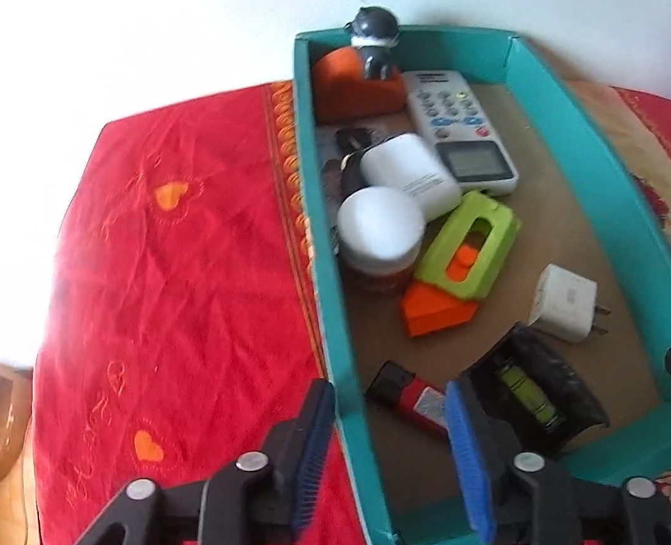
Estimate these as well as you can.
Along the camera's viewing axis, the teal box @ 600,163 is 192 millimetres out.
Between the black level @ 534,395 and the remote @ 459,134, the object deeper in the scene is the remote.
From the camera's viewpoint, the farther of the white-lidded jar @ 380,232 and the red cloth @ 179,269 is the red cloth.
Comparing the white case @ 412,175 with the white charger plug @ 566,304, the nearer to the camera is the white charger plug.
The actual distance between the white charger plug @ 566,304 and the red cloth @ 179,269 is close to 219 millimetres.
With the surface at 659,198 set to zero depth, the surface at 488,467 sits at -162 millimetres.
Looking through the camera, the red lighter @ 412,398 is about 167 millimetres away.
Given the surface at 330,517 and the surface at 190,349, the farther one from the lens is the surface at 190,349.
